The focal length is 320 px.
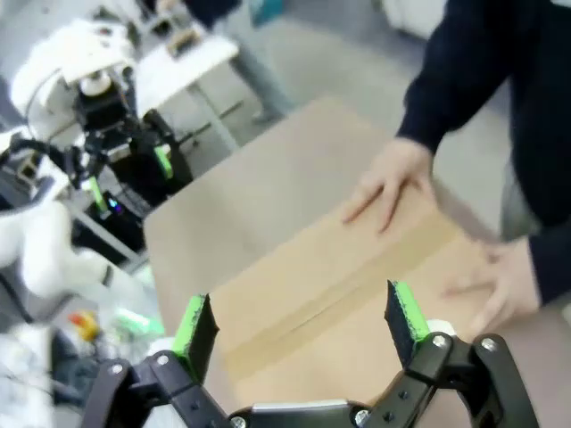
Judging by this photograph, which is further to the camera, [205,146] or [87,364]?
[205,146]

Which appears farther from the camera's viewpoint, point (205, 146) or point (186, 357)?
point (205, 146)

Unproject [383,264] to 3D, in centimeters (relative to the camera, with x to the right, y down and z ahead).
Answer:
(12.3, 5.5, 39.8)

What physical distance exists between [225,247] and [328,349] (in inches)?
13.69

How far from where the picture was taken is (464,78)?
0.369 m

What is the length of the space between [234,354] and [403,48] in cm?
253.7

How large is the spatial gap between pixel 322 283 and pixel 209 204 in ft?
1.356

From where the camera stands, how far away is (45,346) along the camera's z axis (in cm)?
73.9

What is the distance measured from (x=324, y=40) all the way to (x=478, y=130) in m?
1.750

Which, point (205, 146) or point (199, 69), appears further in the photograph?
point (205, 146)

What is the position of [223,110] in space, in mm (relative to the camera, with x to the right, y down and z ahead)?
(-525, -931, 2593)

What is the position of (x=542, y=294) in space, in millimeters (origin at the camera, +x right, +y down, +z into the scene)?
(279, 80, 268)

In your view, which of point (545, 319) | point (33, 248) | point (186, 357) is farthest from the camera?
point (33, 248)

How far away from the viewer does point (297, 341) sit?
38.0 cm

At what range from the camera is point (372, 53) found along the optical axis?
2289 millimetres

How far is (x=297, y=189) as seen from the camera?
0.663 meters

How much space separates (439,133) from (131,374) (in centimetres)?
46.7

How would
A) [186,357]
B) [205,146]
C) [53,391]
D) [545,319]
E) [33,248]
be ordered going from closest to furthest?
[186,357] < [545,319] < [33,248] < [53,391] < [205,146]

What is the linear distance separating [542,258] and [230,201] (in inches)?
23.84

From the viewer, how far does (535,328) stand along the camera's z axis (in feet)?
1.138

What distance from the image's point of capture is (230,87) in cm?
277.3

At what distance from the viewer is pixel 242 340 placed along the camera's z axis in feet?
1.337

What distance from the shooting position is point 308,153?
71.3cm
